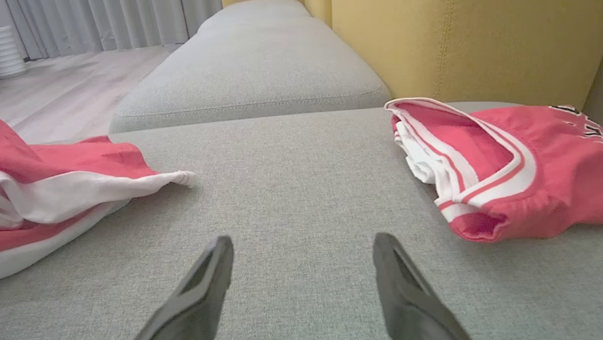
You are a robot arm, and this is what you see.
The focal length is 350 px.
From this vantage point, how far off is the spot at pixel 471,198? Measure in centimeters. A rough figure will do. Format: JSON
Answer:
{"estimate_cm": 20}
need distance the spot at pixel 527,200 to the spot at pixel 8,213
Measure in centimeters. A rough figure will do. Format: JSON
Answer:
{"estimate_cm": 31}
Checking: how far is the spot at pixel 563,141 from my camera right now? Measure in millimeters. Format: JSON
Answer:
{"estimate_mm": 263}
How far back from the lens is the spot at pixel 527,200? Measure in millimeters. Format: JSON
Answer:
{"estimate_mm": 197}
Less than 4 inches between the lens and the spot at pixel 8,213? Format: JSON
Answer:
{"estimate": false}
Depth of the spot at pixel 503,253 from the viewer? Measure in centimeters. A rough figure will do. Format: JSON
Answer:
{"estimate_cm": 21}
